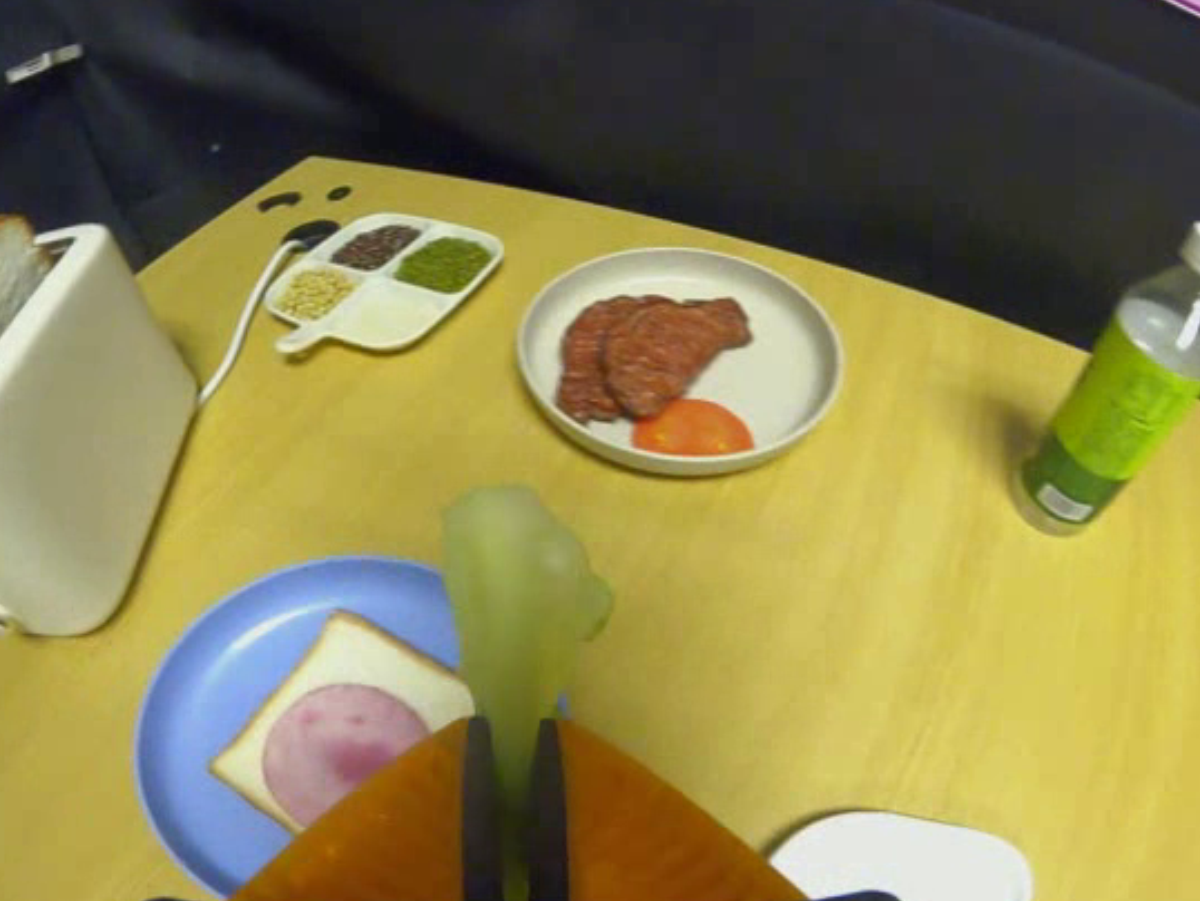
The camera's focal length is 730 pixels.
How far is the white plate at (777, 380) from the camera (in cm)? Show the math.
Actual span ≈ 20.9 cm
Opposite edges: (520, 361), (842, 361)
Apparent span = 842 - 520 = 322 px
Depth = focal length × actual span / apparent span = 730 × 20.9 / 322 = 47.4 cm
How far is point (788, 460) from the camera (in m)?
0.409
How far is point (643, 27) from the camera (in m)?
0.493
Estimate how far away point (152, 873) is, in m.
0.259
